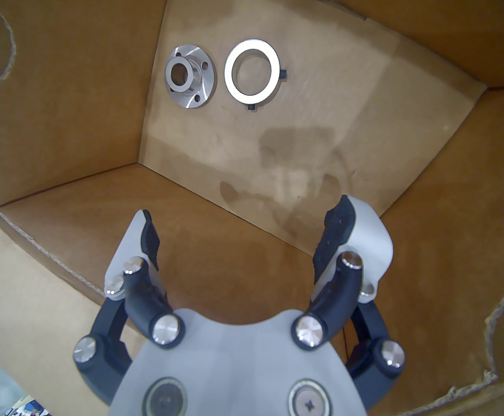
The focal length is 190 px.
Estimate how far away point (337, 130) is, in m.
0.17
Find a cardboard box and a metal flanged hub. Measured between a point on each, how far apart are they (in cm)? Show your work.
Cardboard box: at (86, 108), depth ~ 15.9 cm
Metal flanged hub: at (189, 77), depth ~ 16.9 cm
Offset across the image ~ 9.5 cm
Depth offset = 16.9 - 15.9 = 1.0 cm
Distance = sqrt(offset across the image**2 + depth offset**2) = sqrt(9.5**2 + 1.0**2) = 9.6 cm
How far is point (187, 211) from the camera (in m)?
0.21
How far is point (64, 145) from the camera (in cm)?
15.7
